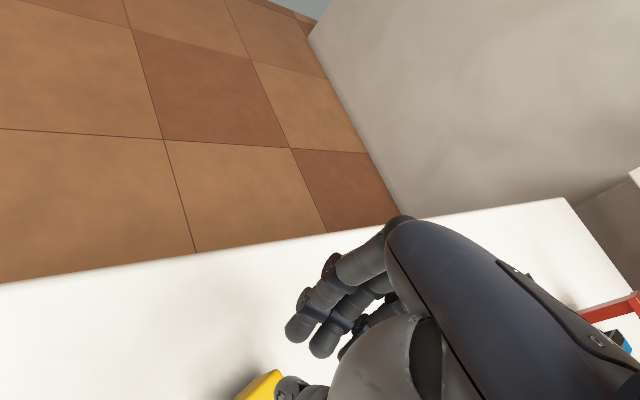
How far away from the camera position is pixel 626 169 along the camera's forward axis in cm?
128.2

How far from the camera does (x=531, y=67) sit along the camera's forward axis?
148.7 centimetres

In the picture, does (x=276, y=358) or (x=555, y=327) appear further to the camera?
(x=276, y=358)

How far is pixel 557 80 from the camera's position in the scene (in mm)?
1422

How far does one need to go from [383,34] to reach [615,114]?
3.928ft

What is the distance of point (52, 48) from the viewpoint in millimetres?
1253

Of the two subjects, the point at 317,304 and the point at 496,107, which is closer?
the point at 317,304

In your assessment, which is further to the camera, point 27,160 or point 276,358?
point 27,160

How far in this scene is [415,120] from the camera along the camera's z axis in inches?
74.69

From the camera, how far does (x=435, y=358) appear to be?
0.284ft

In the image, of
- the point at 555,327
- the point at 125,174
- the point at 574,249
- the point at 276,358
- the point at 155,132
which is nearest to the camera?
the point at 555,327

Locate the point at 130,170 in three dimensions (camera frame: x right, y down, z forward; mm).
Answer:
(-627, -98, 1176)

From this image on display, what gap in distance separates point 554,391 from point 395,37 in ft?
7.049

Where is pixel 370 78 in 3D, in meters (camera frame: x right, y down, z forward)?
(0.299, -0.719, 2.102)

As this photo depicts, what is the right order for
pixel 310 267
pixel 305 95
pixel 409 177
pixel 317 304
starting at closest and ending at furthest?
pixel 317 304 → pixel 310 267 → pixel 409 177 → pixel 305 95

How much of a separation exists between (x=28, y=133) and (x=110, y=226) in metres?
0.368

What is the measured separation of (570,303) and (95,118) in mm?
1434

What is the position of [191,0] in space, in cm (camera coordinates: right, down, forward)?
(-69.2, -107.5, 191.5)

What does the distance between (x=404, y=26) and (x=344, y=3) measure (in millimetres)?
519

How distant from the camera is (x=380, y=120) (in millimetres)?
2064

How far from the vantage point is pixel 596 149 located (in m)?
1.342

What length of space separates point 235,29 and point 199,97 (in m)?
0.698

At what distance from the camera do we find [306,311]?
0.591 ft
